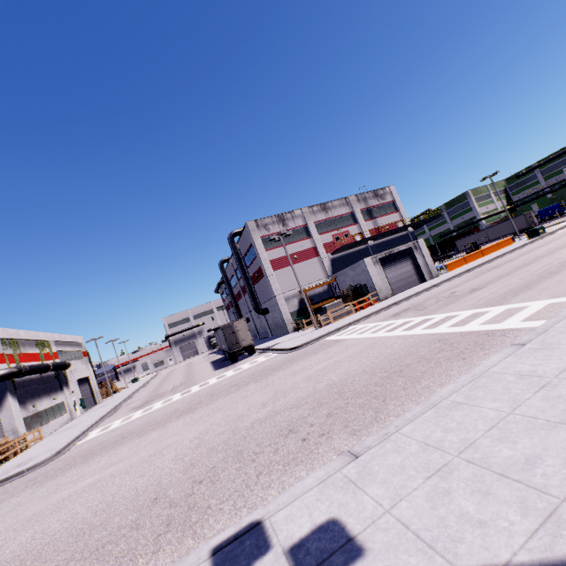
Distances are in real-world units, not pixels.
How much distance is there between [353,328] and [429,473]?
17463 millimetres

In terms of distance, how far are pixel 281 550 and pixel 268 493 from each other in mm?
1822

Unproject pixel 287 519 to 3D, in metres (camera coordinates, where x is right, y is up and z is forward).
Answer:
(0.07, -3.40, 4.07)

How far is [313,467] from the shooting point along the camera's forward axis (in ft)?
18.3

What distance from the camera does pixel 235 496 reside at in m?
5.62

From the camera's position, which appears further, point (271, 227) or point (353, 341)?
point (271, 227)

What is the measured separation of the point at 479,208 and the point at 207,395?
86130mm

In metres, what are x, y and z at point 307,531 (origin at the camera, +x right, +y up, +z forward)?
(0.32, -3.27, 3.73)

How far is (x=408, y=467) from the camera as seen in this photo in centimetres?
418

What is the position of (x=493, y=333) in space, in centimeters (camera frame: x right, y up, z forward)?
(666, -160, 893)

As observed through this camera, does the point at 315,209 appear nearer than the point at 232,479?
No

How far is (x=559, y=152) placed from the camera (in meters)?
68.2

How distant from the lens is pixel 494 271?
2209 centimetres

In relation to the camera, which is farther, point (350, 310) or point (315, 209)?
point (315, 209)

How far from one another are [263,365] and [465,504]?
17.5 m

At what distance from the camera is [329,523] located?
371 centimetres

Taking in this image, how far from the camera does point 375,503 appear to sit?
3.75 meters

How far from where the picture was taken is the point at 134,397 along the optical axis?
110 feet

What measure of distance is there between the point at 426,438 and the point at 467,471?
3.30 ft

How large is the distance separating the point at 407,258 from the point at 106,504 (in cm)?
3263

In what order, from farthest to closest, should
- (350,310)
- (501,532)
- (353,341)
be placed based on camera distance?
1. (350,310)
2. (353,341)
3. (501,532)

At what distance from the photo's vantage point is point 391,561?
2.93m

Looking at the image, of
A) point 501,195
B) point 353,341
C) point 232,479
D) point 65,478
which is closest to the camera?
point 232,479
